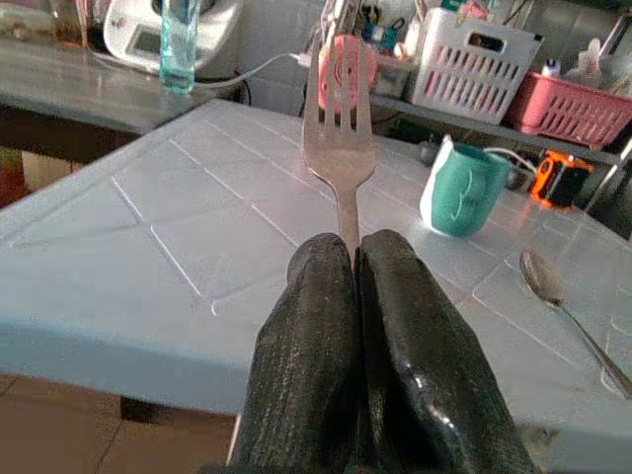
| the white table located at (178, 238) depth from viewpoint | 12.2 in. |
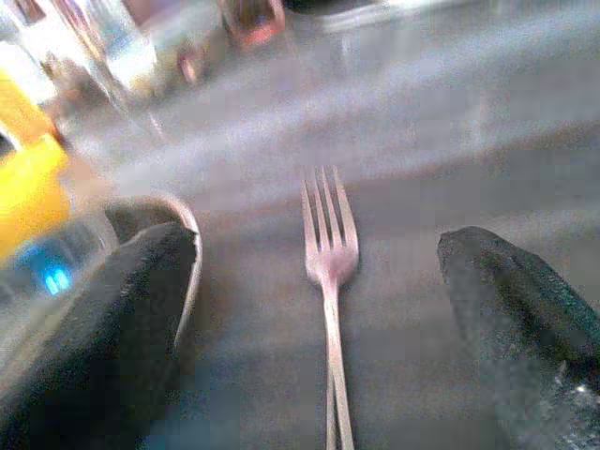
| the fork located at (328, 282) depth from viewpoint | 5.6 in. |
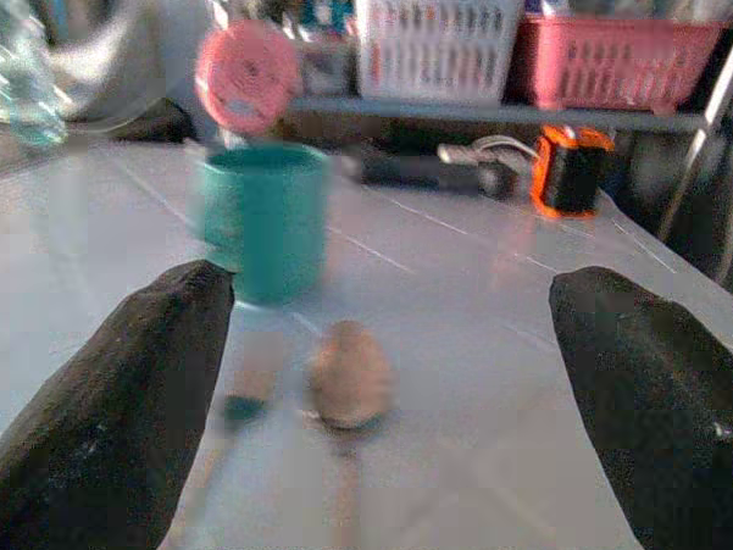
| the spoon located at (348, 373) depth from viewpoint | 9.4 in. |
